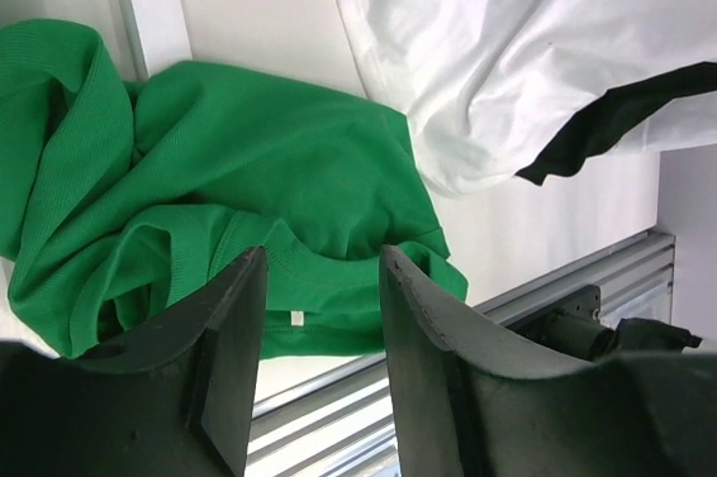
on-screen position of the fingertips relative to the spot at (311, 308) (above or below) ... above
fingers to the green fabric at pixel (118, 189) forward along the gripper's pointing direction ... 0.09 meters
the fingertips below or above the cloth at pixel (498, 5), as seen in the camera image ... below
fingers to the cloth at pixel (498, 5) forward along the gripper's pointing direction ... 0.27 meters
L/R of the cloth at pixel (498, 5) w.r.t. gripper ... right
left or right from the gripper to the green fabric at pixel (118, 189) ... left
